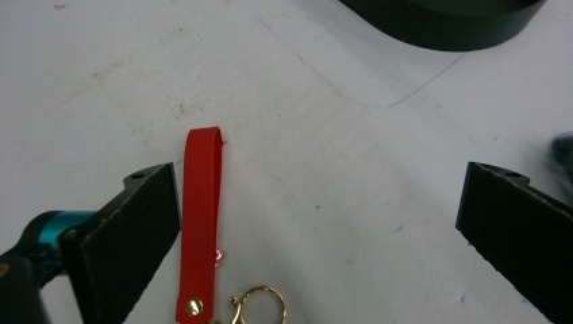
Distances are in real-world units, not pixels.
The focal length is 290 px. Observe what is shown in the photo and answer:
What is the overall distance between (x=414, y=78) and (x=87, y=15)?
25.8 cm

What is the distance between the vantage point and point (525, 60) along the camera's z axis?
20.7 centimetres

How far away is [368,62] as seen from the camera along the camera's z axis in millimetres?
208

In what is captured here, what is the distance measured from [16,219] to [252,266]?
134 millimetres

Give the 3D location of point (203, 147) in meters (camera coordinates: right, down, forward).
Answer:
(-0.046, -0.008, 0.163)

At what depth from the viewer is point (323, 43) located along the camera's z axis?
0.217 metres

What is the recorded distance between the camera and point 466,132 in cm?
18.2

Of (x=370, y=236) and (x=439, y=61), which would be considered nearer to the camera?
(x=370, y=236)

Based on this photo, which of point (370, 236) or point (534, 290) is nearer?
point (534, 290)

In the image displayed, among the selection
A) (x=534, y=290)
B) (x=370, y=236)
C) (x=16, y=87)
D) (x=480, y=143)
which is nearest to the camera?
(x=534, y=290)

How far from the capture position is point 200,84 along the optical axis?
0.654ft

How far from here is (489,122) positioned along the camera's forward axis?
0.185 metres

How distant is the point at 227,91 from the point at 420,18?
0.139 meters

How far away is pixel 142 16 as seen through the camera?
0.762 ft

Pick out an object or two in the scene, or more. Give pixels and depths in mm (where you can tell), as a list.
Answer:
- red strap (202,223): 150 mm
- gold ring (261,307)

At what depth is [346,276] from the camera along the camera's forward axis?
0.480ft

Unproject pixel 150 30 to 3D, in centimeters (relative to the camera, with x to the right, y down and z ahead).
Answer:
(-10.4, -10.1, 22.5)
